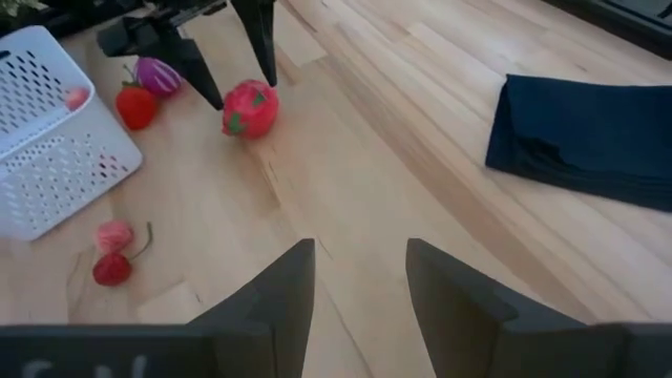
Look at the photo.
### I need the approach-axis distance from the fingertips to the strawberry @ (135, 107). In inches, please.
10.7 inches.

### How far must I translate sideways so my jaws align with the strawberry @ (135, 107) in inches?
8.7 inches left.

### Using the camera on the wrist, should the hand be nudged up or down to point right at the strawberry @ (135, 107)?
Up.

